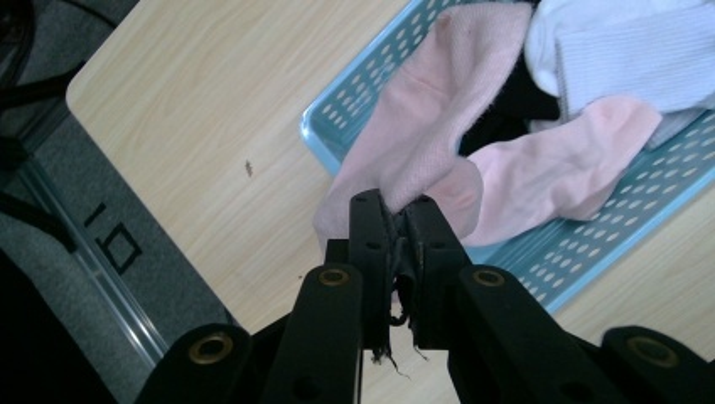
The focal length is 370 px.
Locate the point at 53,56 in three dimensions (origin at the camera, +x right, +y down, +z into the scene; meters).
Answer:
(-0.952, -0.457, 1.139)

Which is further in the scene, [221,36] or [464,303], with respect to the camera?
[221,36]

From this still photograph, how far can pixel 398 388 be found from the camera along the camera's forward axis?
328mm

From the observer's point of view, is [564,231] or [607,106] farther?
[564,231]

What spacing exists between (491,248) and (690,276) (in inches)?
6.02

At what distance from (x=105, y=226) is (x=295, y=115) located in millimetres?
1036

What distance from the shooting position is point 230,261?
14.14 inches

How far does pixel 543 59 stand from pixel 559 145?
0.222ft

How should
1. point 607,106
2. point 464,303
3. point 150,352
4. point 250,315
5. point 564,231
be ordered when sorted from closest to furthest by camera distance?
point 464,303
point 607,106
point 564,231
point 250,315
point 150,352

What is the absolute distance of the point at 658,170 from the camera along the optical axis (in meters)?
0.26

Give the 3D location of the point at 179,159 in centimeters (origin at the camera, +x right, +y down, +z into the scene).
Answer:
(-17.9, -4.3, 37.0)

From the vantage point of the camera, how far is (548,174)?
275 millimetres

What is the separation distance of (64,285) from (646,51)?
4.758ft

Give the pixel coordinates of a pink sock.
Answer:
[430,110]

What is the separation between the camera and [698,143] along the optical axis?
0.25 m

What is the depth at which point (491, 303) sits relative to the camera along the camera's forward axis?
2.53 inches

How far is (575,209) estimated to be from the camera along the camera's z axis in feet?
0.91

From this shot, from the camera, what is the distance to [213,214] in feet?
1.19
